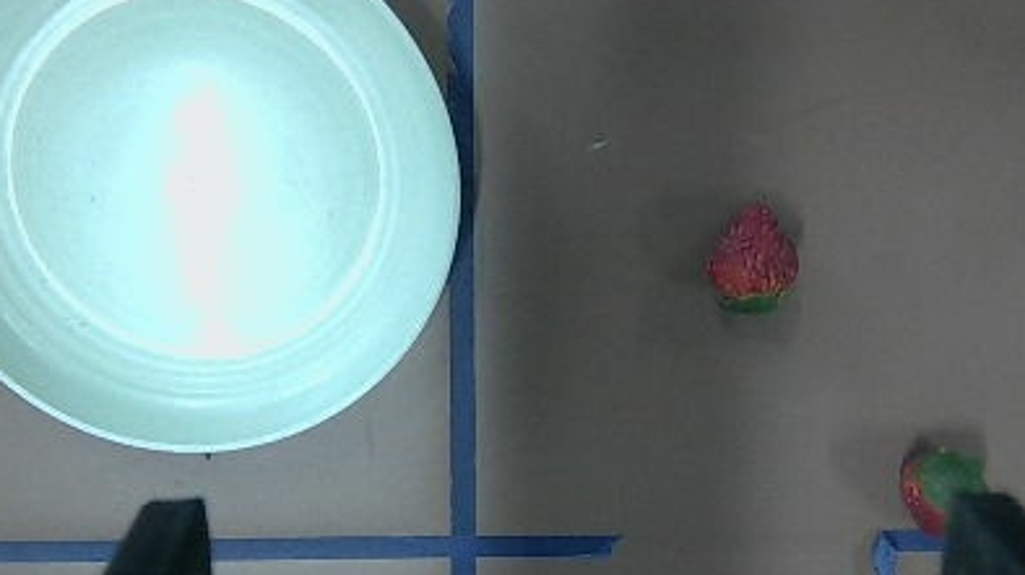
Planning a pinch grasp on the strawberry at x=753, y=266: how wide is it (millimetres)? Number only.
31
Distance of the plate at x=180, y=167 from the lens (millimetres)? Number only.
447
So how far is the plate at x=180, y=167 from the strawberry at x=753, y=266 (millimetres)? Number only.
211
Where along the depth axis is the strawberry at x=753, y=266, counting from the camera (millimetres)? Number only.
437
